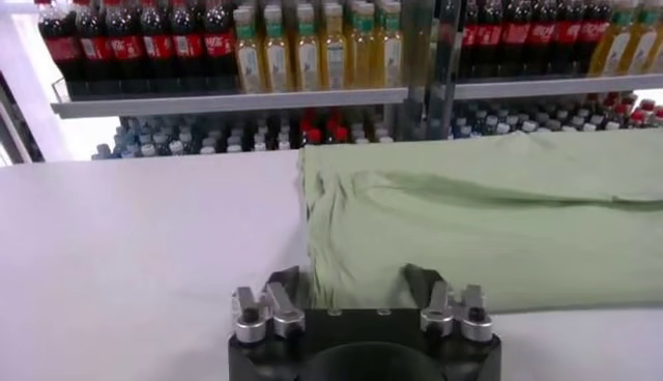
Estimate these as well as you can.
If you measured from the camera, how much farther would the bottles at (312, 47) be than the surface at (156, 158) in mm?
442
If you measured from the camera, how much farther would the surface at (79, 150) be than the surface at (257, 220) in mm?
1098
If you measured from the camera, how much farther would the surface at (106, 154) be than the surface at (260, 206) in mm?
641
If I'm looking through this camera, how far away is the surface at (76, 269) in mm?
248
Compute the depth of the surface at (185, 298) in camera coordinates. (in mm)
225
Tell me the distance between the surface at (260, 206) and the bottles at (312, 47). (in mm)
644
